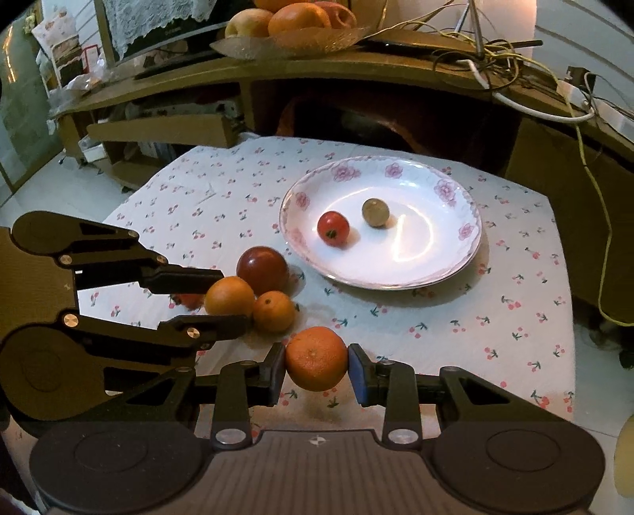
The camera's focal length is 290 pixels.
Of the spot at (493, 198) and the smaller orange at (274, 311), nearest the camera position is the smaller orange at (274, 311).
Of the spot at (347, 121) and the dark red tomato at (262, 269), nearest the camera position is the dark red tomato at (262, 269).
Of the spot at (361, 353) and the spot at (347, 478), nearest the camera position is the spot at (347, 478).
Seen from the camera, the spot at (367, 78) lies at a depth of 308mm.
